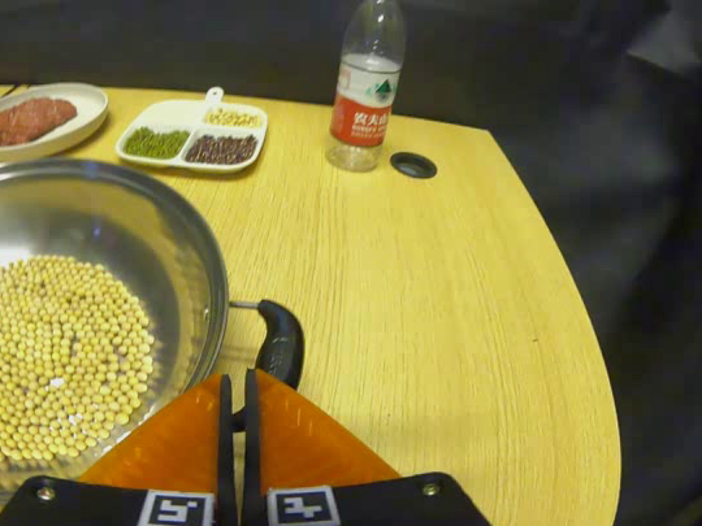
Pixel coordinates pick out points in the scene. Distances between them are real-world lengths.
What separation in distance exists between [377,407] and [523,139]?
499mm

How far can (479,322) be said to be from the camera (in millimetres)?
312

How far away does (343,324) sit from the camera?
0.290 m

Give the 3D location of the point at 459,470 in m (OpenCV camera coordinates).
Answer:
(0.076, 0.144, 0.223)

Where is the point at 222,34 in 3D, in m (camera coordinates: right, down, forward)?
(-0.154, -0.346, 0.461)

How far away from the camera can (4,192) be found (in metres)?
0.222

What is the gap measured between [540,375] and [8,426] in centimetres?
34.6

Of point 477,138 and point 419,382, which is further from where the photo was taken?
point 477,138

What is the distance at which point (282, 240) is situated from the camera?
0.341 m

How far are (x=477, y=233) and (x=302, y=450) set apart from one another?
330mm

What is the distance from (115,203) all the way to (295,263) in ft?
0.478

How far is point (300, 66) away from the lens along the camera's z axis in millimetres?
503

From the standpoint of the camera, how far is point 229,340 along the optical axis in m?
0.262

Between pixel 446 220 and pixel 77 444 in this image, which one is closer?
pixel 77 444

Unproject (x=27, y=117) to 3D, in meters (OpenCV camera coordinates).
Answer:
(-0.398, -0.203, 0.377)

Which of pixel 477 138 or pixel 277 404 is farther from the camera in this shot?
pixel 477 138

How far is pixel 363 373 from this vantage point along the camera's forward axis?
0.864 feet

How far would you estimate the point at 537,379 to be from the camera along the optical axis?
280 mm

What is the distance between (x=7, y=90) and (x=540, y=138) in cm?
87.3

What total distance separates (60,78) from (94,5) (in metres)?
0.160

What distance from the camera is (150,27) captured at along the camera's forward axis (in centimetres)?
44.1

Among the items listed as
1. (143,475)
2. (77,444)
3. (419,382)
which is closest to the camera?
(143,475)

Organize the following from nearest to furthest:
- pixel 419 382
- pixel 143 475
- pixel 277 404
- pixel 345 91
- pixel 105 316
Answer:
1. pixel 143 475
2. pixel 277 404
3. pixel 105 316
4. pixel 419 382
5. pixel 345 91
